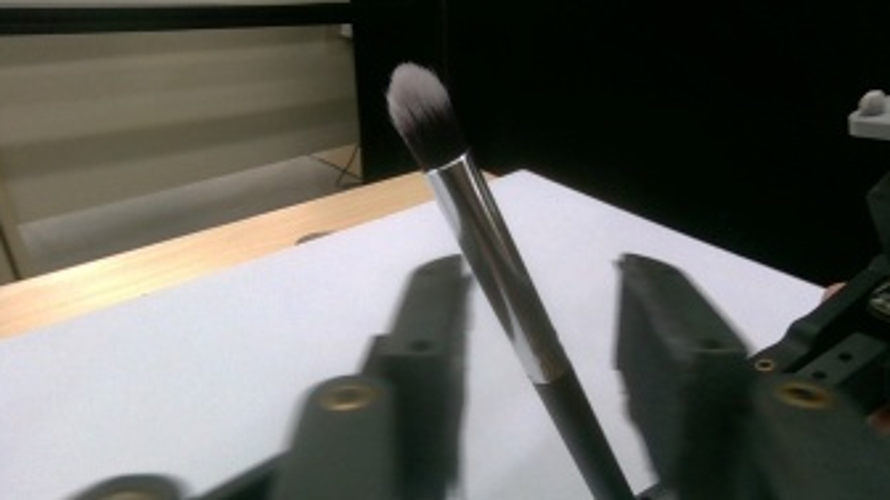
<question>Between the thin dark brush at (422, 115) and the silver ferrule at (456, 181), what's the distance, in m? Digits only.</question>
<answer>0.01</answer>
<question>Let me know the depth of the thin dark brush at (422, 115). Answer in m. Digits only.</question>
<answer>0.08</answer>
